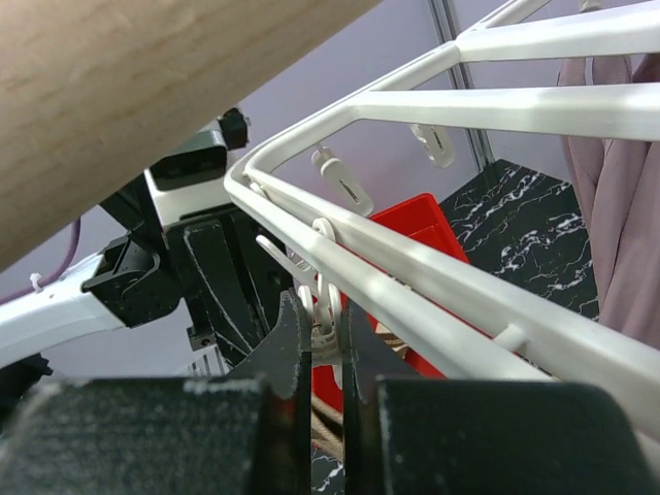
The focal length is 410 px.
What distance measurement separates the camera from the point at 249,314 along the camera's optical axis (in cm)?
23.9

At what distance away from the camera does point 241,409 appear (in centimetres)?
4.1

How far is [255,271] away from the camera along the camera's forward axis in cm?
24.4

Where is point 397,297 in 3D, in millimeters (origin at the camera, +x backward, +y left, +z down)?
(-96, -15, 11)

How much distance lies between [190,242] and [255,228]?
38mm

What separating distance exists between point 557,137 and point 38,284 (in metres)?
0.800

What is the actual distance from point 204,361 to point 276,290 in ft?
2.286

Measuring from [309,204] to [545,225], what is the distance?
67.9 cm

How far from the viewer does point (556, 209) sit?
0.728 metres

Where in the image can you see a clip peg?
(328, 315)

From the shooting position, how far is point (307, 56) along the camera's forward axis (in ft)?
2.259

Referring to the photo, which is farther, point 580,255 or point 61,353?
point 61,353

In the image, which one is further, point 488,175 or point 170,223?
point 488,175

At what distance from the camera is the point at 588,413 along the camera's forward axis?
0.032 m

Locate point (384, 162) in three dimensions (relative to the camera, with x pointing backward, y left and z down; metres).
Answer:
(-0.843, -0.104, -0.187)

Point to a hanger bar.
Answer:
[495,103]

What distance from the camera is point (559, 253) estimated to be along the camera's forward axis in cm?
66.0

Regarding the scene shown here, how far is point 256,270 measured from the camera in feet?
0.800

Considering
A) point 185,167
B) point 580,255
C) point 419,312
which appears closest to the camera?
point 419,312
